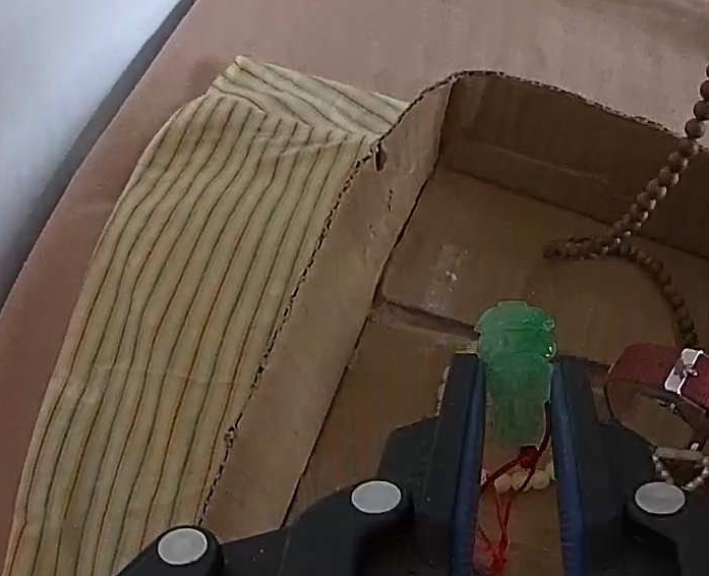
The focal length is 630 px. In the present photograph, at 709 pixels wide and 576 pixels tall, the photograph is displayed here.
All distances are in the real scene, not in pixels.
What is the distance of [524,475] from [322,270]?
10.4 centimetres

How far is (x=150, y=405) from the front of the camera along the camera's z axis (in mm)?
243

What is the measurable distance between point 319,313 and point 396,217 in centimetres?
7.0

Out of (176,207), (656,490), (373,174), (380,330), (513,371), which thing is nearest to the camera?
(656,490)

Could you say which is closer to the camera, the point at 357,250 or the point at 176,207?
the point at 357,250

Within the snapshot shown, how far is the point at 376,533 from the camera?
0.078m

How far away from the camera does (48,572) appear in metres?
0.208

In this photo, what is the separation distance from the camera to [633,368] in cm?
20.1

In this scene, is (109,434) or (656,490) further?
(109,434)

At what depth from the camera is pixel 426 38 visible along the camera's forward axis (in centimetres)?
36.6

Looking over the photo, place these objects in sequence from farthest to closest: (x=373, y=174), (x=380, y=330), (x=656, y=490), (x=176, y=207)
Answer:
(x=176, y=207) > (x=380, y=330) > (x=373, y=174) > (x=656, y=490)

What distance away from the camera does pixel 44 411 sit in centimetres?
24.0

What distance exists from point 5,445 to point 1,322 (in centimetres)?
5.8

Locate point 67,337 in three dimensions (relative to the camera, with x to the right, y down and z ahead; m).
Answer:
(-0.128, 0.024, 0.256)

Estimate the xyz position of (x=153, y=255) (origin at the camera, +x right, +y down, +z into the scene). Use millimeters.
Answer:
(-92, -12, 273)

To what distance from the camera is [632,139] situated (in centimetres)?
24.3

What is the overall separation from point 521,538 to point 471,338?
8.3 centimetres

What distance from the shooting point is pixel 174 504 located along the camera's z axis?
0.224 meters

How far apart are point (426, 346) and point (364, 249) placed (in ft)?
0.151

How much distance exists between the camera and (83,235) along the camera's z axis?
0.933ft

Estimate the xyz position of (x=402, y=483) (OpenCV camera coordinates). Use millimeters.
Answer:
(6, 29, 90)

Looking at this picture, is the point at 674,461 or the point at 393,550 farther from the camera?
the point at 674,461

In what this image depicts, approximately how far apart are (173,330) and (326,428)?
0.253 ft
